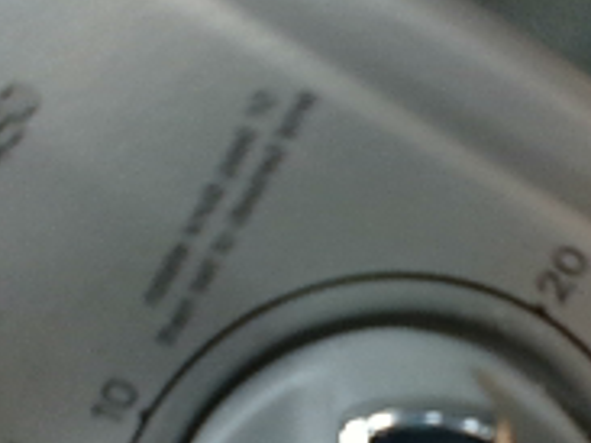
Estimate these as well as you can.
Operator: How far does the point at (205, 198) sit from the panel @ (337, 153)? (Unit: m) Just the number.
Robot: 0.010
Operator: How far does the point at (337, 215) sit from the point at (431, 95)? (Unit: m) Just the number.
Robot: 0.011
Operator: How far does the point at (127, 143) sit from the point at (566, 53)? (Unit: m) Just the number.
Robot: 0.281
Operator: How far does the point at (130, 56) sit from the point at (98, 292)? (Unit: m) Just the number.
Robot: 0.017
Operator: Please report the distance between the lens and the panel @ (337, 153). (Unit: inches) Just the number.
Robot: 2.8
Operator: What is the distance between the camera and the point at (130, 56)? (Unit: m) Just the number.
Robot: 0.069
